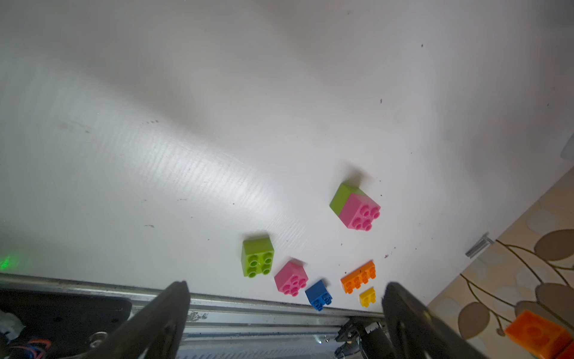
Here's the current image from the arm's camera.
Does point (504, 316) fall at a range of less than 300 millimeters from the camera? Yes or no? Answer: No
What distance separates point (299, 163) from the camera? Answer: Approximately 199 millimeters
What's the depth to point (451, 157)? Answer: Approximately 288 millimeters
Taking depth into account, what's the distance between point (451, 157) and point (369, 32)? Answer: Approximately 227 millimeters
